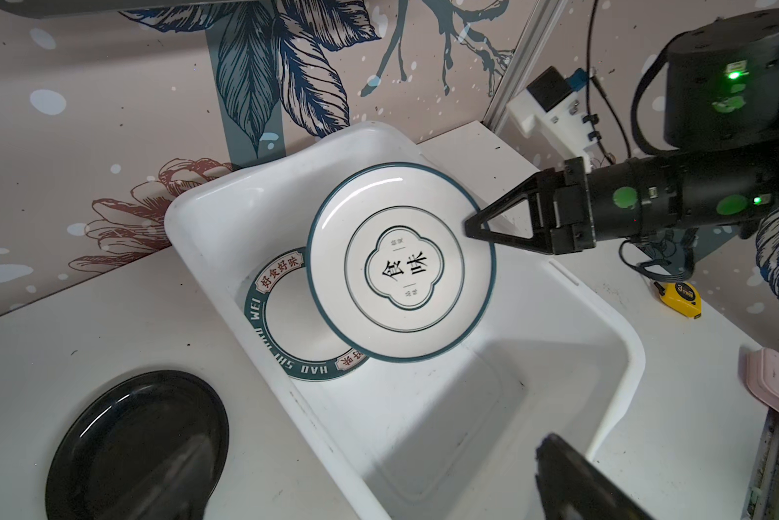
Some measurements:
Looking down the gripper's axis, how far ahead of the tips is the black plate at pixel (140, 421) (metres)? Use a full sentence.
The forward offset of the black plate at pixel (140, 421) from the gripper's fingertips along the approach axis is 0.177m.
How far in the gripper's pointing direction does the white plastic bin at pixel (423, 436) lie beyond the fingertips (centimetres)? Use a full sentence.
The approach-axis offset between the TCP and the white plastic bin at pixel (423, 436) is 20.0cm.
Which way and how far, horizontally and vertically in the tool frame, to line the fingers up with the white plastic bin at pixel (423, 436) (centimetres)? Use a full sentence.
The in-plane displacement from the gripper axis to the white plastic bin at pixel (423, 436) amounts to 6.2cm to the right and 26.0cm down.
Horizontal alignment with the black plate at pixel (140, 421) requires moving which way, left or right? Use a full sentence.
To center on the black plate at pixel (140, 421), the arm must translate left.
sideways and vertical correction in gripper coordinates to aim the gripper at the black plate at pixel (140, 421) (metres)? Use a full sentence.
In the tool frame, pointing the fingers straight at the black plate at pixel (140, 421) calls for a shift of 0.236m to the left and 0.205m down.
